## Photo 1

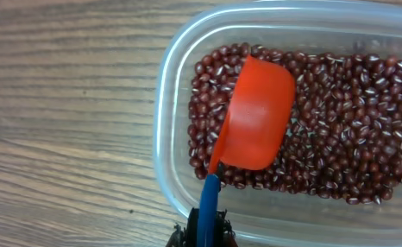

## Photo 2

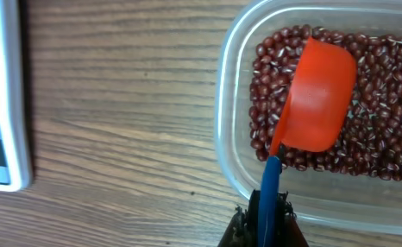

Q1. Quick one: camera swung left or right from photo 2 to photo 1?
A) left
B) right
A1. B)

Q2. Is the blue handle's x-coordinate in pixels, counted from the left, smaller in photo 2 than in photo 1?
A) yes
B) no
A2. B)

